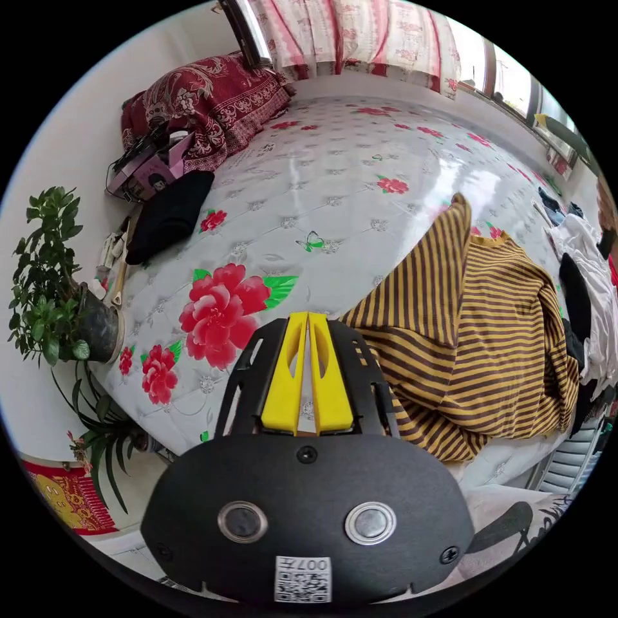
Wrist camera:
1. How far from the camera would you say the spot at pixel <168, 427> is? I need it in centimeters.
The spot at pixel <168, 427> sits about 22.8 cm away.
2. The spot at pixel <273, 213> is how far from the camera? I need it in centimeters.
The depth is 34.4 cm.
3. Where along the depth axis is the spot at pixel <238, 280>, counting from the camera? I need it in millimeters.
299 mm from the camera.
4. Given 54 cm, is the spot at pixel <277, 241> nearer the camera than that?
yes
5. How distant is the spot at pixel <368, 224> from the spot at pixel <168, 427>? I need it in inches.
Roughly 20.8 in.
